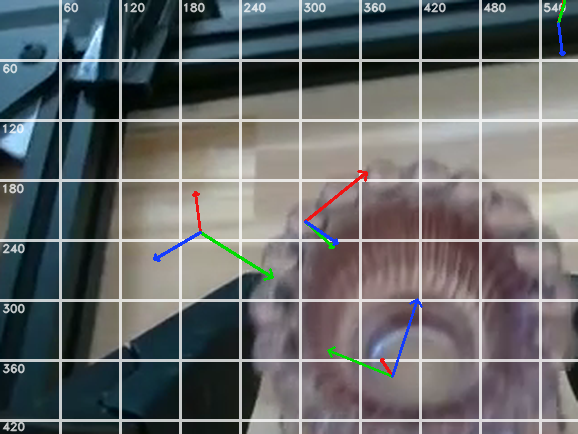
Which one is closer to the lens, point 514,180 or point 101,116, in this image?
point 514,180
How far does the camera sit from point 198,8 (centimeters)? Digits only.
23.2
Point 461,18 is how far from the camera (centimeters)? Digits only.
19.4
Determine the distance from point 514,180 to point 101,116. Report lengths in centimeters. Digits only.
13.6
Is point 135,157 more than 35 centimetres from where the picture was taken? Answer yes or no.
No.
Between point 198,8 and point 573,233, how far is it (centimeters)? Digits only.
16.3
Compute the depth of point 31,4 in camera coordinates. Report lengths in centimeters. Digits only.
160.5
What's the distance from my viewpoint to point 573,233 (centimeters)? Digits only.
16.2
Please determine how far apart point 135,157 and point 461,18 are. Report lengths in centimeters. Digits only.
12.3
